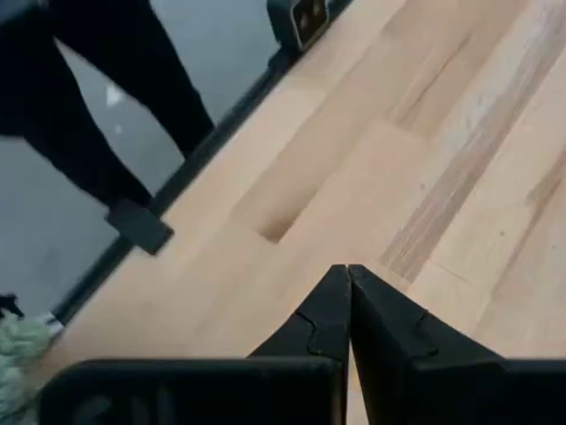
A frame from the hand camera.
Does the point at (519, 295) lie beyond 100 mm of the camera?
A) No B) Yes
B)

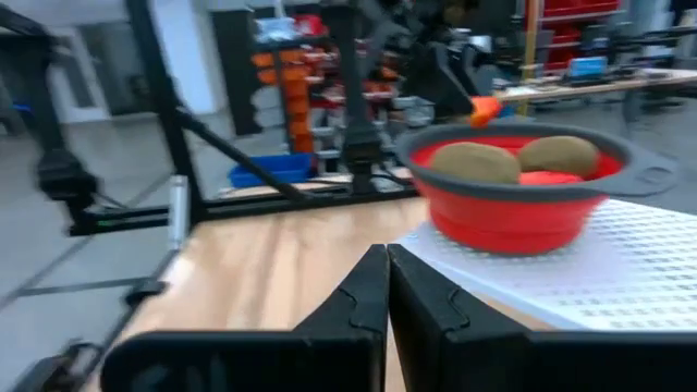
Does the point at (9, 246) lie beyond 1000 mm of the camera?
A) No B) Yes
B)

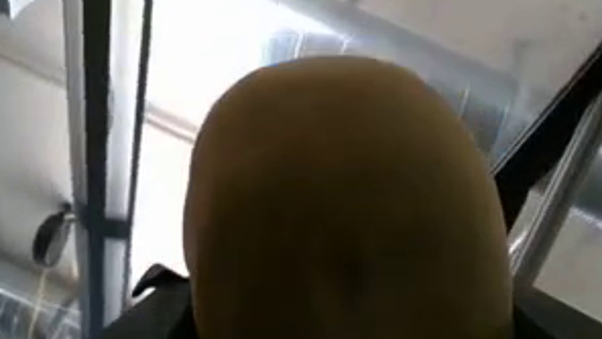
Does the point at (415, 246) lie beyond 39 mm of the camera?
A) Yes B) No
A)

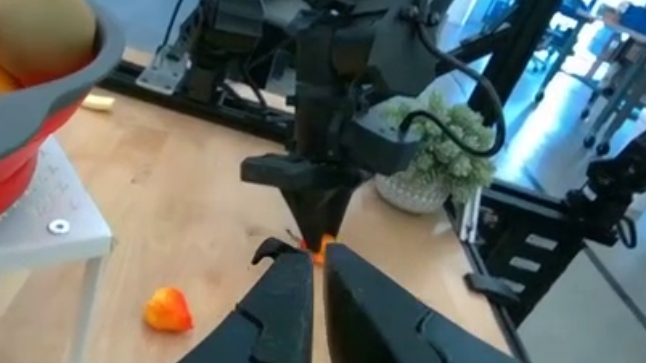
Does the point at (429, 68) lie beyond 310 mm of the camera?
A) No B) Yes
B)

